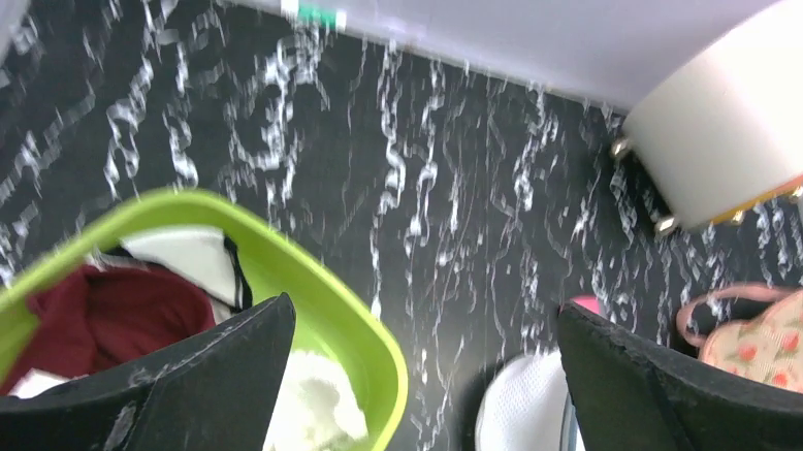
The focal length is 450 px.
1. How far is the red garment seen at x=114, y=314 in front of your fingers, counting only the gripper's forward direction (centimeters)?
Roughly 9.0 centimeters
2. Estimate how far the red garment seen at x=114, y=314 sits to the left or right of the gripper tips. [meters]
Left: 0.231 meters
